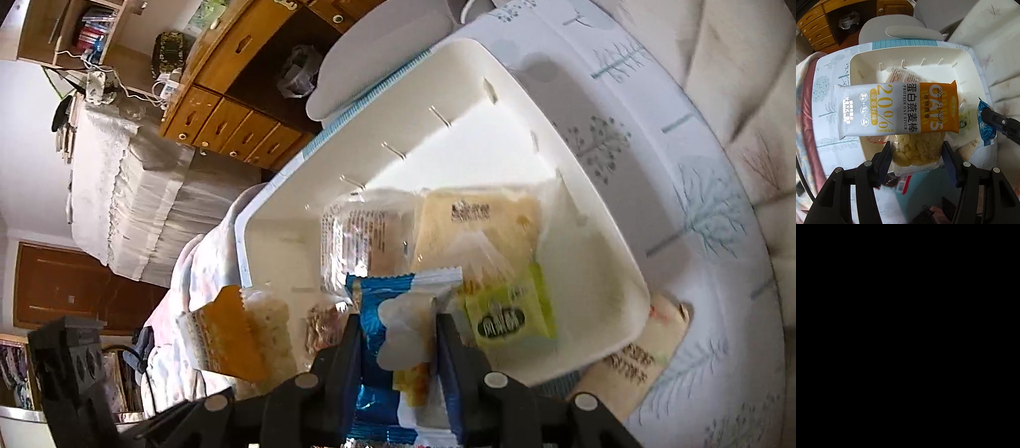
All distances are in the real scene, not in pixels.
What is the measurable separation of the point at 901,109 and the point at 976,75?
0.903ft

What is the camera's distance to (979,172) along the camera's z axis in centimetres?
5.9

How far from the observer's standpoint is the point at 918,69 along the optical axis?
298 millimetres

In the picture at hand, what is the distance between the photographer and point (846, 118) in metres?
0.08

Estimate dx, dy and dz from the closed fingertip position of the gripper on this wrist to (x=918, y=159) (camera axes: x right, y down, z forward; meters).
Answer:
(0.000, 0.007, -0.030)

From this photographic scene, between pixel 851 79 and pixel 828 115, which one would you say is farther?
pixel 828 115

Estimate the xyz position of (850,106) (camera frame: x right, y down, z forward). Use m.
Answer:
(-0.047, -0.005, 0.078)

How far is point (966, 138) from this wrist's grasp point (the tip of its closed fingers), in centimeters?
16.8

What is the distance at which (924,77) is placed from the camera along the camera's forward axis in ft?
0.98

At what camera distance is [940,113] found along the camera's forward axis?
0.09m

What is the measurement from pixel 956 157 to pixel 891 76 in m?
0.21

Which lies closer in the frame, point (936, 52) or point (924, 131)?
point (924, 131)

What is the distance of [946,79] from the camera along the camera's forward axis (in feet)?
1.03

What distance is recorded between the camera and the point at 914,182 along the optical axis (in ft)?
0.84

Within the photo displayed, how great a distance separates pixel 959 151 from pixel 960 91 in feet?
0.63

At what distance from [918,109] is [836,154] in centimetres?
28.0

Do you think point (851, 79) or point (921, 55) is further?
point (921, 55)

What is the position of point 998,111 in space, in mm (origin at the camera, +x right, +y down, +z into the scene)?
(370, -7, 316)

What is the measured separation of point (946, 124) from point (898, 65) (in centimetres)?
24.3

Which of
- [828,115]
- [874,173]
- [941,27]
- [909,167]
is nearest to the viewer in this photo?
[874,173]

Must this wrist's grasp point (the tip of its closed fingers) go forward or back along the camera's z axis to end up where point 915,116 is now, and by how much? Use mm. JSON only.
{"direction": "back", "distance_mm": 47}

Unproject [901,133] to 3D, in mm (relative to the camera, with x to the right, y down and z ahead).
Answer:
(-5, 17, 82)

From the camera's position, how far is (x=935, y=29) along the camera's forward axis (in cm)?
41.6

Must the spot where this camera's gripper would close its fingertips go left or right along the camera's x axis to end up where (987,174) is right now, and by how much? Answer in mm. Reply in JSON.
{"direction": "right", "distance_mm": 52}

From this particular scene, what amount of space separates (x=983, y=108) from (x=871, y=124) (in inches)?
5.98

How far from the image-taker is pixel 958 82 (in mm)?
318

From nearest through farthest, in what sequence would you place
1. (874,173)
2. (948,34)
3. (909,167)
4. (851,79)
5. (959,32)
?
1. (874,173)
2. (909,167)
3. (851,79)
4. (959,32)
5. (948,34)
